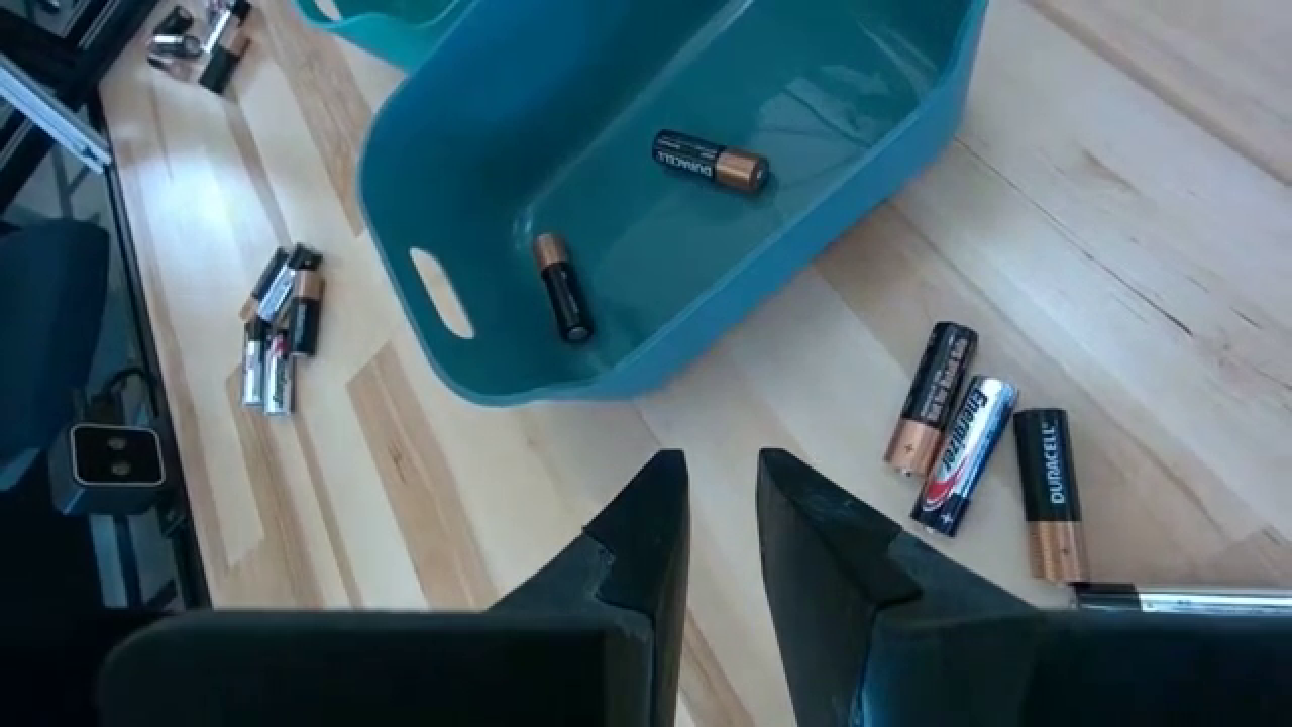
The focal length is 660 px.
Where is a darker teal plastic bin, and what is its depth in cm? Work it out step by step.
Position in the image: (818, 81)
Edge pixels: (364, 202), (877, 202)
Apparent size = 877 - 364 = 513 px
Actual size ~ 18.7 cm
Distance = focal length * actual size / apparent size = 660 * 18.7 / 513 = 24.1 cm
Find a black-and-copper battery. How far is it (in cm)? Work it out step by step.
Position in the image: (953, 342)
Edge pixels: (903, 474), (958, 326)
Apparent size = sqrt((958 - 903)**2 + (474 - 326)**2) = 158 px
Actual size ~ 4.9 cm
Distance = focal length * actual size / apparent size = 660 * 4.9 / 158 = 20.5 cm
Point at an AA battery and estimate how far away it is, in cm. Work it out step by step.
Position in the image: (279, 364)
Edge pixels: (279, 332), (279, 414)
Apparent size = 414 - 332 = 82 px
Actual size ~ 4.7 cm
Distance = focal length * actual size / apparent size = 660 * 4.7 / 82 = 37.8 cm
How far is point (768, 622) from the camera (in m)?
0.224
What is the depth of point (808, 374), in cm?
23.6
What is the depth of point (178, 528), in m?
0.395
